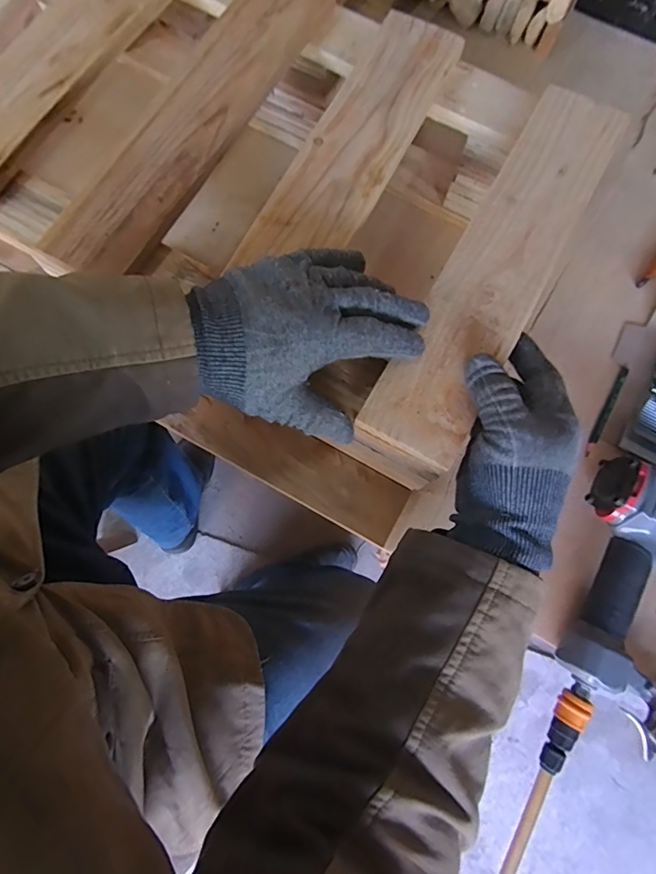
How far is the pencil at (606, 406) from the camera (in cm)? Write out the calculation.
Edge pixels: (626, 366), (585, 457)
Physical span across the view ≈ 10.1 cm
Span in pixels = √((626 − 585)² + (457 − 366)²) = 100 px
Focal length ≈ 460 px
Distance from the camera = focal length × physical span / span in pixels = 460 × 10.1 / 100 = 46.5 cm
